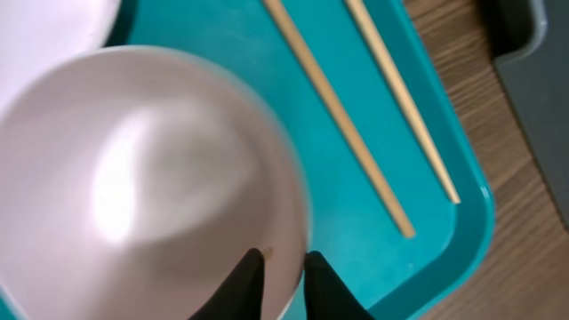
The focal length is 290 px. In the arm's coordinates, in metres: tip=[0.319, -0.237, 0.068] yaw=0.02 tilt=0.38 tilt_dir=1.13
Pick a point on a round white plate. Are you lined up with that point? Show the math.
Round white plate: at (151, 181)
Going straight down, the gripper lands at: (261, 205)
Offset right in the image ≈ -0.047 m
Offset up in the image ≈ 0.024 m
Image right, in the arm's axes = (cos(yaw), sin(yaw)) = (cos(0.02), sin(0.02)) = (1.000, 0.020)
Image up, in the arm's axes = (-sin(yaw), cos(yaw)) = (-0.020, 1.000)
Move = offset right · image right + offset up · image up = -0.047 · (1.000, 0.020) + 0.024 · (-0.020, 1.000) = (-0.047, 0.023) m
New position = tip + move = (0.319, -0.237) + (-0.047, 0.023) = (0.272, -0.214) m
Length of the move = √((-0.047)² + 0.023²) = 0.052 m
Lined up (within 0.02 m)? 0.052 ≥ 0.02, so no
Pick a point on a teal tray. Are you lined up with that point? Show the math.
Teal tray: at (400, 272)
Going straight down, the gripper lands at: (261, 205)
Offset right in the image ≈ 0.092 m
Offset up in the image ≈ -0.050 m
Image right, in the arm's axes = (cos(yaw), sin(yaw)) = (cos(0.02), sin(0.02)) = (1.000, 0.020)
Image up, in the arm's axes = (-sin(yaw), cos(yaw)) = (-0.020, 1.000)
Move = offset right · image right + offset up · image up = 0.092 · (1.000, 0.020) + (-0.050) · (-0.020, 1.000) = (0.093, -0.048) m
New position = tip + move = (0.319, -0.237) + (0.093, -0.048) = (0.412, -0.285) m
Length of the move = √(0.093² + (-0.048)²) = 0.105 m
Lined up (within 0.02 m)? 0.105 ≥ 0.02, so no
